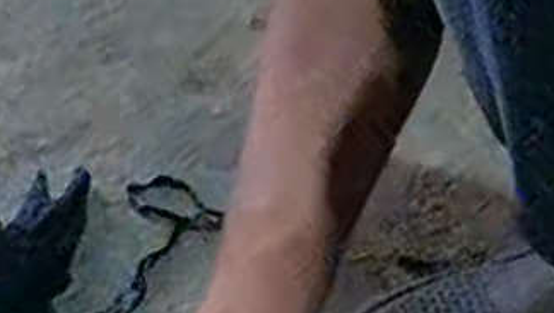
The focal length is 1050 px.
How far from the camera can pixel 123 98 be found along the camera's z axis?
2.654ft

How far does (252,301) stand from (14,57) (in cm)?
48.9

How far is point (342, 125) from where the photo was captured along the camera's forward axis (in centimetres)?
45.5

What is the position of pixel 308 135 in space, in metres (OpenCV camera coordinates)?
(0.013, -0.009, 0.454)

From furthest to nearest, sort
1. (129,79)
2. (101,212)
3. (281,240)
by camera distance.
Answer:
(129,79), (101,212), (281,240)

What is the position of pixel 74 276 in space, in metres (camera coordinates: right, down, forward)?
(-0.134, 0.079, 0.684)

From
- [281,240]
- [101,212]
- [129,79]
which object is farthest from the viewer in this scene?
[129,79]

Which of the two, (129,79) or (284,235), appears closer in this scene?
(284,235)

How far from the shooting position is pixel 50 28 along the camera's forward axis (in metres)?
0.874

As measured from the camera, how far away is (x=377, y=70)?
469mm

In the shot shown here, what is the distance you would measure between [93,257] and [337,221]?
0.291m

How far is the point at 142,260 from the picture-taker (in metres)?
0.690

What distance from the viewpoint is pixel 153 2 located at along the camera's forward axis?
89.2cm

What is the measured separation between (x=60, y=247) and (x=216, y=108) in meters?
0.170

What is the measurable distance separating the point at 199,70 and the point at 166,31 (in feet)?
0.193

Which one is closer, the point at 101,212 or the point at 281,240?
the point at 281,240

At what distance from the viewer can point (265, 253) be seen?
1.418ft

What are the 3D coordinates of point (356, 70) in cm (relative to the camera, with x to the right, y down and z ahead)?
(3.4, -3.7, 46.2)

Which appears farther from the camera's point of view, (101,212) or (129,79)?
(129,79)

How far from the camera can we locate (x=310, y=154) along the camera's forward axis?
45.0 centimetres

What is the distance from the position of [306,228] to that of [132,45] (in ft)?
1.497

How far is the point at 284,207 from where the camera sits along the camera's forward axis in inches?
17.40
